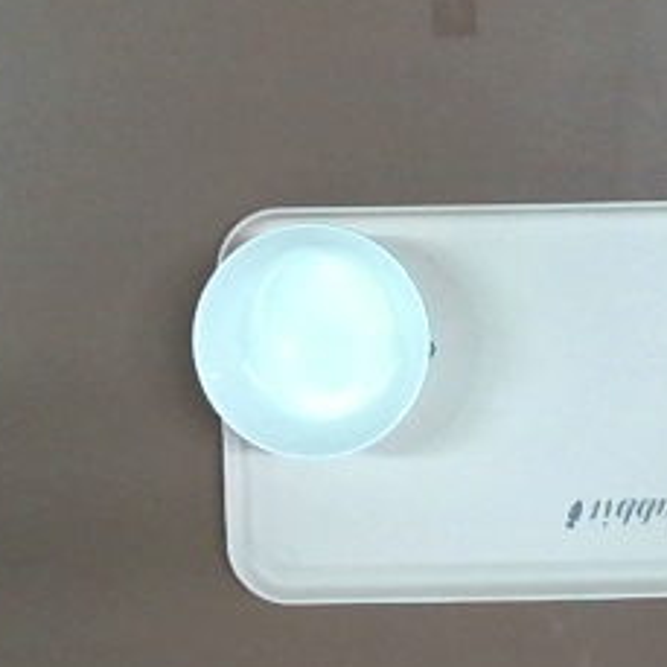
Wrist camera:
Query: What depth does the camera see the white bowl at, in centimeters? Use a full sentence.
Result: From the lens, the white bowl is about 60.1 centimeters away.
Query: How wide is the white bowl, for grasping purposes, in centimeters? Use a full sentence.
Result: The real width of the white bowl is roughly 11.9 centimeters.
